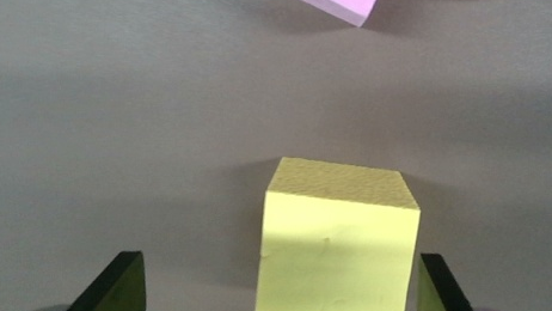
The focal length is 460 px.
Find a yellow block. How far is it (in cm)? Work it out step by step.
Pixel: (338, 221)
Edge pixels: (262, 245), (411, 265)
Size in pixels = sqrt((411 - 262)^2 + (265 - 245)^2) = 150 px
True size ≈ 6.0 cm
Depth = focal length * true size / size in pixels = 460 * 6.0 / 150 = 18.4 cm
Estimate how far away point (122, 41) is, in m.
0.240
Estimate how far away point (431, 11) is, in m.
0.229
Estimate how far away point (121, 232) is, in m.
0.253
